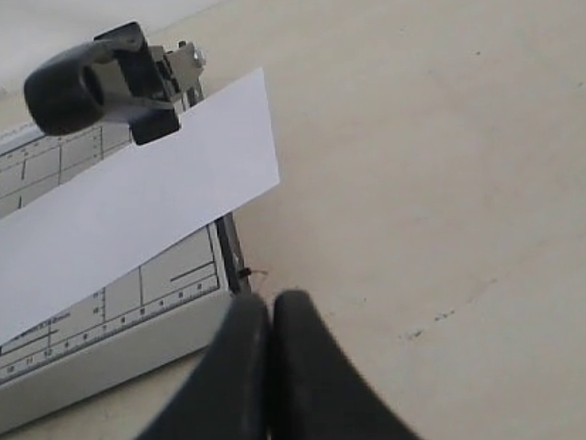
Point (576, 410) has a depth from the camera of 27.6 cm.
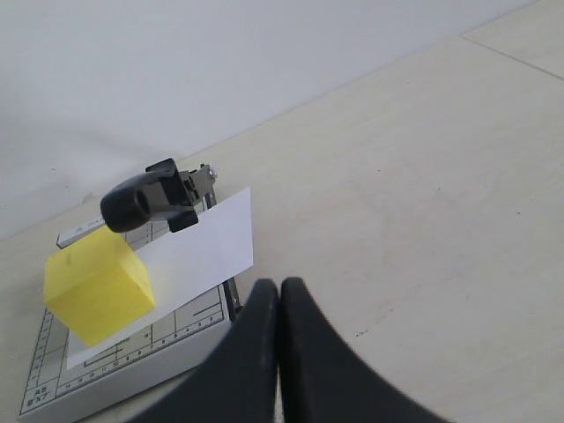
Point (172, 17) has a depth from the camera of 53.1 cm.
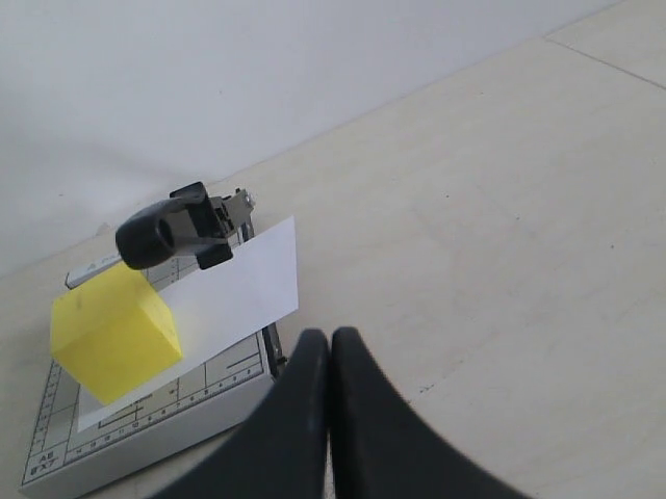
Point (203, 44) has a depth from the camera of 54.4 cm.
